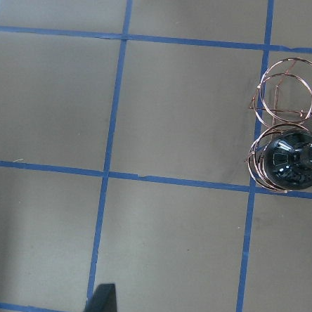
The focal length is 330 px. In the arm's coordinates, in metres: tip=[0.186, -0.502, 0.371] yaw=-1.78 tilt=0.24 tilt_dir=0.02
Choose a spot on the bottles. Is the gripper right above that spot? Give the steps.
Bottles: pixel (293, 162)
Where the gripper would land: (211, 231)
Offset right in the image ≈ 0.089 m
Offset up in the image ≈ 0.084 m
Image right, in the arm's axes = (cos(yaw), sin(yaw)) = (cos(-1.78), sin(-1.78)) = (-0.208, -0.978)
Image up, in the arm's axes = (-sin(yaw), cos(yaw)) = (0.978, -0.208)
Move = offset right × image right + offset up × image up = 0.089 × (-0.208, -0.978) + 0.084 × (0.978, -0.208) = (0.064, -0.105) m
New position = tip + move = (0.186, -0.502) + (0.064, -0.105) = (0.250, -0.607) m
Length of the move = √(0.064² + (-0.105)²) = 0.123 m
Lined up (within 0.02 m)? 0.123 ≥ 0.02, so no
